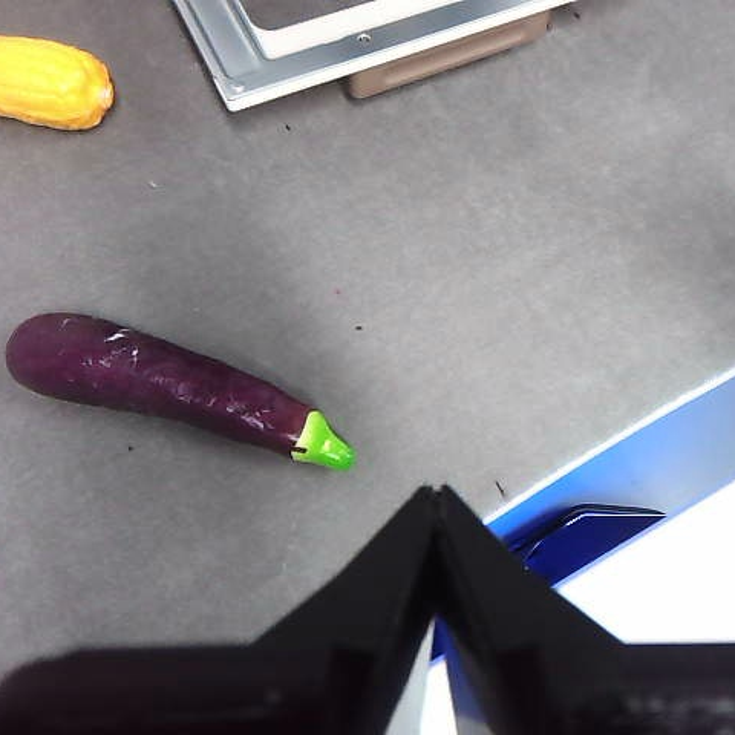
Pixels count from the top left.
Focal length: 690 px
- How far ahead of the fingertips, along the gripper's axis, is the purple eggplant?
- 190 millimeters
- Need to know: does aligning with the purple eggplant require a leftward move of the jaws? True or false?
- true
